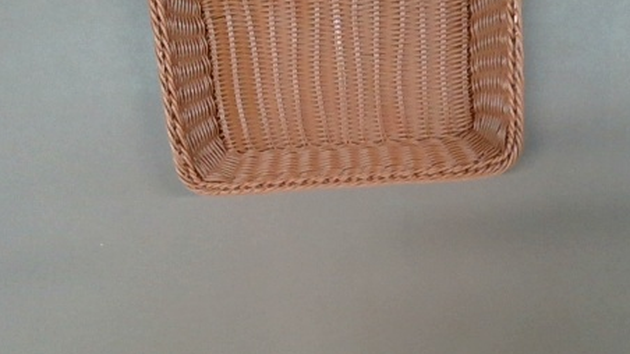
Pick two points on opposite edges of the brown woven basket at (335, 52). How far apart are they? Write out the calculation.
Physical span ≈ 34.6 cm
Edges: (159, 68), (520, 39)
Span in pixels = √((520 − 159)² + (68 − 39)²) = 362 px
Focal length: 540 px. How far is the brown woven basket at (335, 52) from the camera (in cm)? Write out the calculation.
Depth = focal length × physical span ÷ span in pixels = 540 × 34.6 ÷ 362 = 51.6 cm
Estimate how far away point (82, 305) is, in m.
0.637
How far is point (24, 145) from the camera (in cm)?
59.6
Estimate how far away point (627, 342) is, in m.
0.635
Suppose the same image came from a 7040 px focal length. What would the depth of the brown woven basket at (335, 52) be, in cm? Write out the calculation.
Depth = focal length × physical span ÷ span in pixels = 7040 × 34.6 ÷ 362 = 672.9 cm
